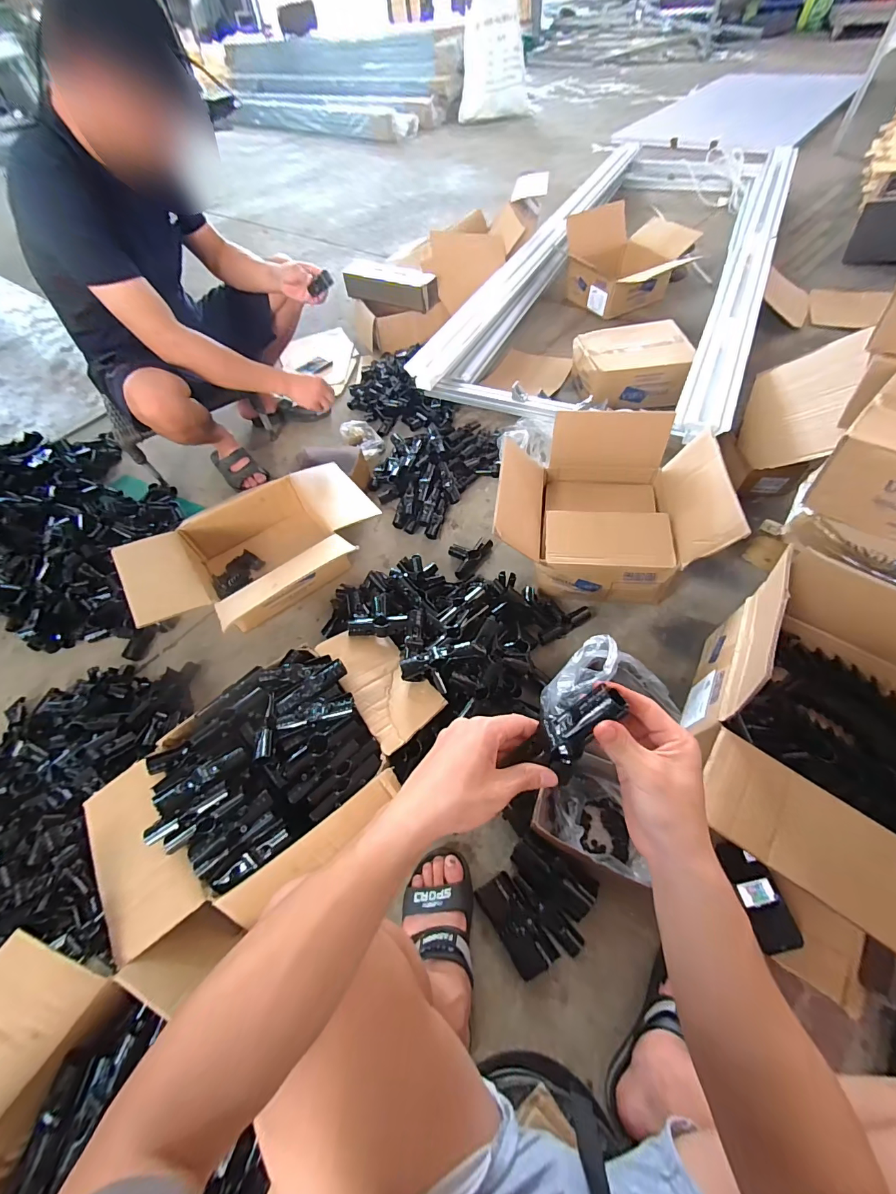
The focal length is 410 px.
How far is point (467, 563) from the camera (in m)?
1.050
